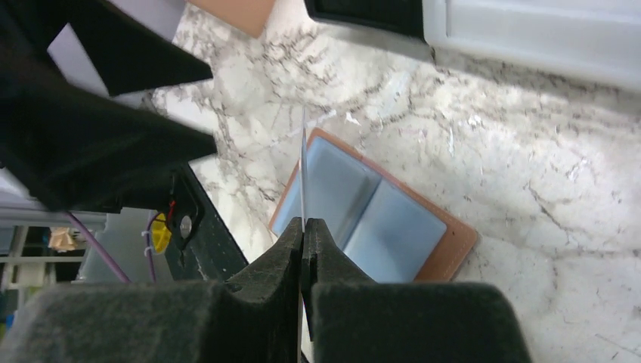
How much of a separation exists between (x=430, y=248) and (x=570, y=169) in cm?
8.1

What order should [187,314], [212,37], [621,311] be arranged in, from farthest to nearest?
[212,37]
[621,311]
[187,314]

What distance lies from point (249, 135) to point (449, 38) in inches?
9.57

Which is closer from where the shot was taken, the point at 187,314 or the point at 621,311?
the point at 187,314

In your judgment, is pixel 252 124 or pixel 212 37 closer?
pixel 252 124

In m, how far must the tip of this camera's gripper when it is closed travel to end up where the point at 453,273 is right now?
0.096

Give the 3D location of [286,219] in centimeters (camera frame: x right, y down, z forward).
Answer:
(-3.2, 3.1, 28.8)

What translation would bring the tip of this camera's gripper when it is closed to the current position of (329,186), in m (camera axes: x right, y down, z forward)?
(0.012, -0.016, 0.104)

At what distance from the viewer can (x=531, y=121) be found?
17.4cm

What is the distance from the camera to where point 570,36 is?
5.37 inches

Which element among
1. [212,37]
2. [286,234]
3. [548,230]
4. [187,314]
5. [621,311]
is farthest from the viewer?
[212,37]

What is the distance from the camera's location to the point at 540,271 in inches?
6.37

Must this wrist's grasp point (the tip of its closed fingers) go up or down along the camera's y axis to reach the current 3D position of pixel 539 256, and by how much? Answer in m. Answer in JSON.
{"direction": "down", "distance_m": 0.018}

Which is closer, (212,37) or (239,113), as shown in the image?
(239,113)

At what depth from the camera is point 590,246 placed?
0.150 metres

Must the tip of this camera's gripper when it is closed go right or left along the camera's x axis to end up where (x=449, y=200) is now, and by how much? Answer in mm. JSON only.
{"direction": "right", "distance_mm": 84}

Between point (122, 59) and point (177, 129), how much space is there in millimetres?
102

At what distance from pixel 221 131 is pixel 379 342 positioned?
0.411 metres

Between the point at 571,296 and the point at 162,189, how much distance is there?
458 mm

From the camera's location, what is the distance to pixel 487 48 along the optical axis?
166mm

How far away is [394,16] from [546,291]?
6.86 inches

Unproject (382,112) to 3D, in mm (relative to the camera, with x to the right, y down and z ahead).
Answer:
(44, -53, 244)

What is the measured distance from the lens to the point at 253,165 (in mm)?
351

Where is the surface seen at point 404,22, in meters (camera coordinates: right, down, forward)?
(0.049, -0.098, 0.198)

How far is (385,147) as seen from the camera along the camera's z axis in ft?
0.780

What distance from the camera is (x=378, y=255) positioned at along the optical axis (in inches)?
8.67

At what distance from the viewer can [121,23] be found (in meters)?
0.214
